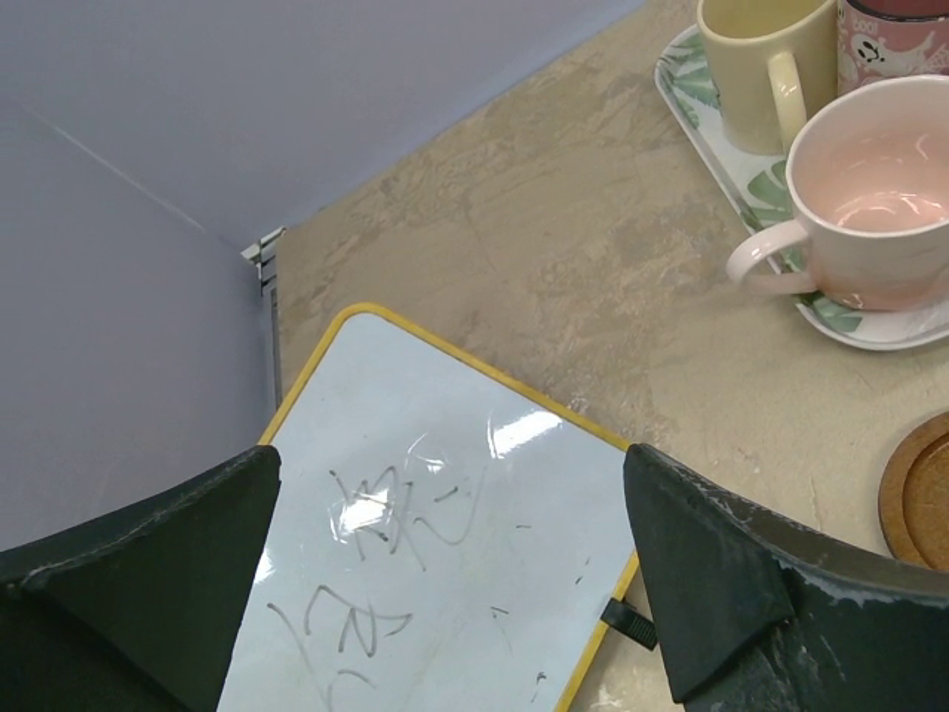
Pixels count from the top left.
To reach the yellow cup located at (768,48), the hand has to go right.
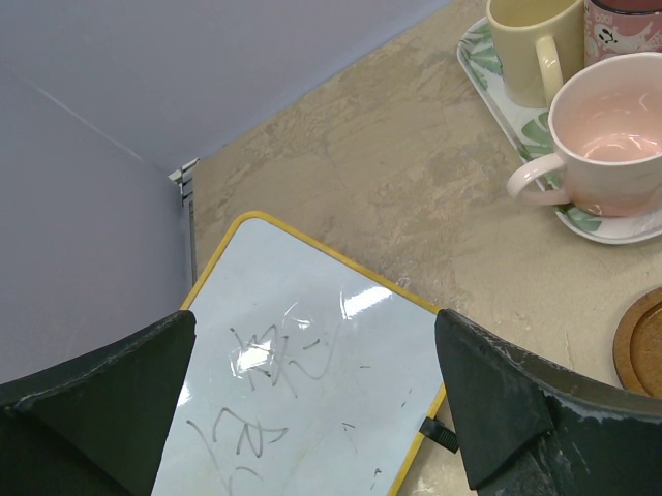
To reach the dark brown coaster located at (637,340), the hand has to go right.
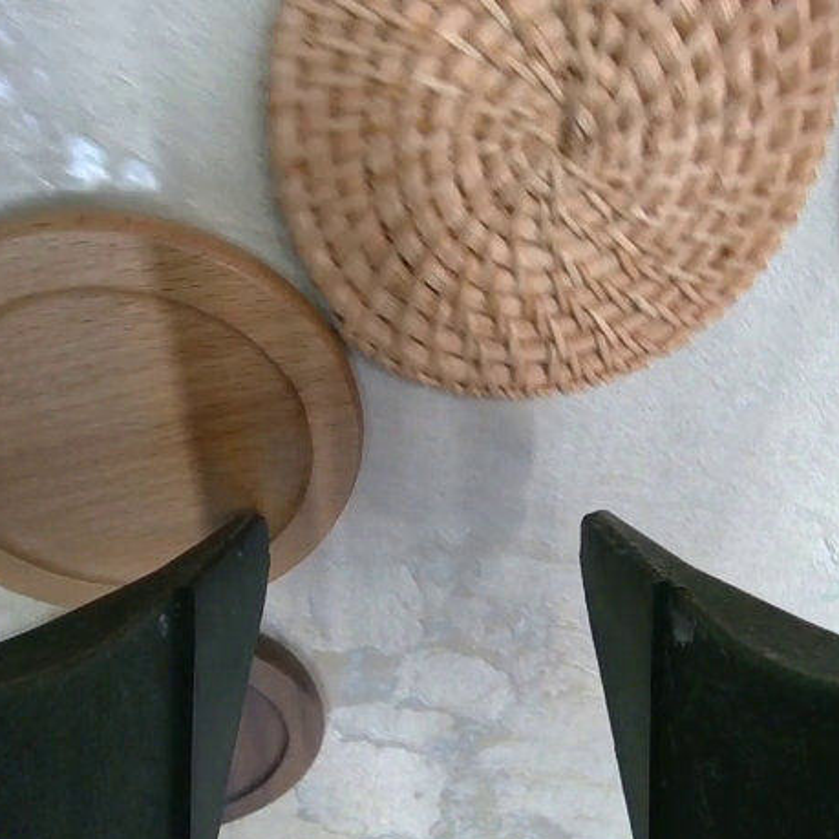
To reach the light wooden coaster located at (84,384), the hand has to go left.
